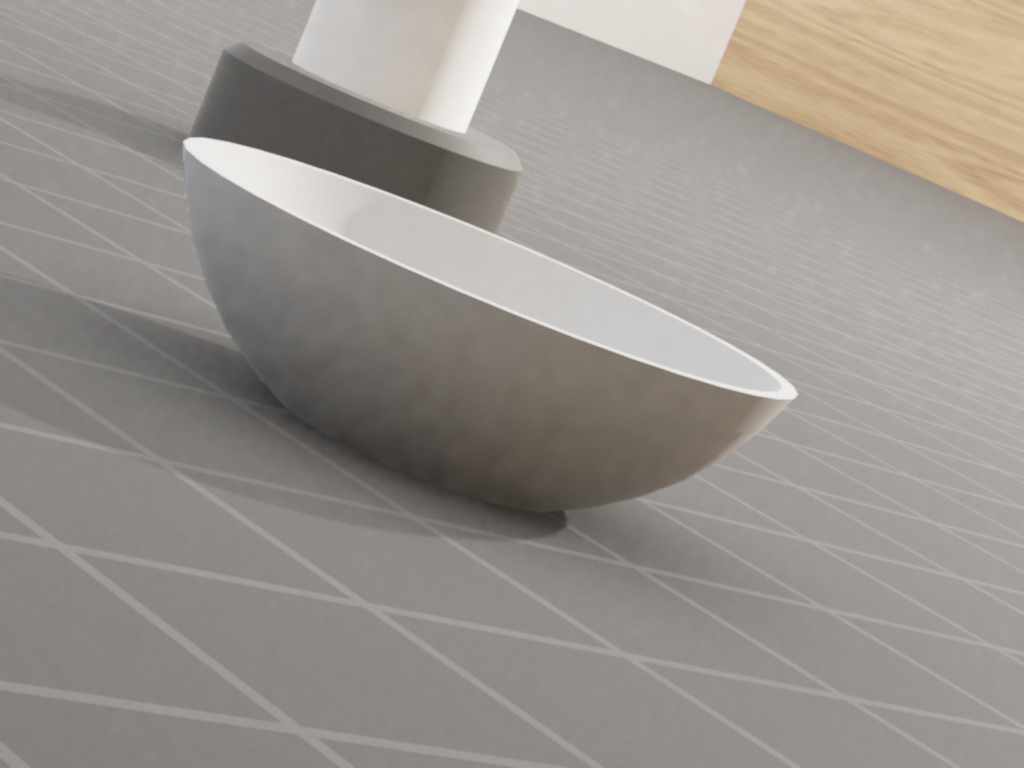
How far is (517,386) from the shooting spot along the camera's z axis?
522 mm

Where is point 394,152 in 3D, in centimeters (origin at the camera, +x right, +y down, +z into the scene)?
(-3.3, -6.5, 88.6)

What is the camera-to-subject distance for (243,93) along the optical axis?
89.8 centimetres

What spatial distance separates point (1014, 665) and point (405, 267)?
0.17 metres

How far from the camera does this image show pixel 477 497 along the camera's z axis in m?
0.55

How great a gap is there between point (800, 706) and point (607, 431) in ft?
0.21

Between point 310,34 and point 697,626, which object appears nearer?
point 697,626

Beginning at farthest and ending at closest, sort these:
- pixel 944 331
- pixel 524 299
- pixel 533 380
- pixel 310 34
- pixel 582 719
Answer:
1. pixel 944 331
2. pixel 310 34
3. pixel 524 299
4. pixel 533 380
5. pixel 582 719

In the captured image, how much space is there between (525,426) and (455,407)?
12 millimetres

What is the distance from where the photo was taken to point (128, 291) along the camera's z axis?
2.037 feet

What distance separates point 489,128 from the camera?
5.231 ft

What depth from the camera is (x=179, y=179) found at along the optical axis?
33.01 inches

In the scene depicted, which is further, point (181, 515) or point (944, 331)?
point (944, 331)

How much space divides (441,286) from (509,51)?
228.4cm

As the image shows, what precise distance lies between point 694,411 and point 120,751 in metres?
0.22

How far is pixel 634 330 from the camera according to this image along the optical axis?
620 mm

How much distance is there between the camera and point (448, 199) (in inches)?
35.34

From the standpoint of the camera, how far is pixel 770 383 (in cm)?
58.3

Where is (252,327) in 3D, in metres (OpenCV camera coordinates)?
(-0.045, -0.010, 0.544)

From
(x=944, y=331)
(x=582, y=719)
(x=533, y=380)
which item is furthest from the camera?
(x=944, y=331)

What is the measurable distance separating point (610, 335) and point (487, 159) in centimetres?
28.9

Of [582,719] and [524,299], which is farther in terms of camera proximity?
[524,299]

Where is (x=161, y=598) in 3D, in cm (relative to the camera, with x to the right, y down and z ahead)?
(-4.4, 2.7, 39.5)
